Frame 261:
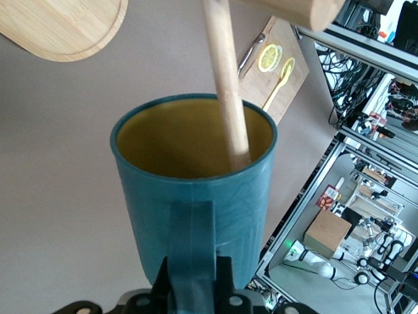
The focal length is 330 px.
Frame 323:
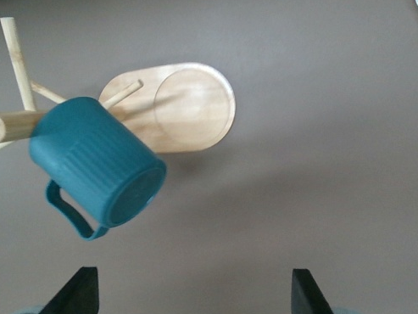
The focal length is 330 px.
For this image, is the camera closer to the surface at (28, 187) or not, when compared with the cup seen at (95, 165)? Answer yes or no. No
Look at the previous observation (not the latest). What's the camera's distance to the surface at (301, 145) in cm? 133.4
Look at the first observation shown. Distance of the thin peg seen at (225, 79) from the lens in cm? 12.9
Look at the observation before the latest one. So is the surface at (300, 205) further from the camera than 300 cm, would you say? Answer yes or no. No
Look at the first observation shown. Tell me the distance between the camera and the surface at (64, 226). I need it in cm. 49.2
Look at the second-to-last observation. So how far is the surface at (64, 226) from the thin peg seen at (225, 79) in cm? 44.5
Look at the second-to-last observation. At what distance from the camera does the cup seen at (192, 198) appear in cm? 13.2
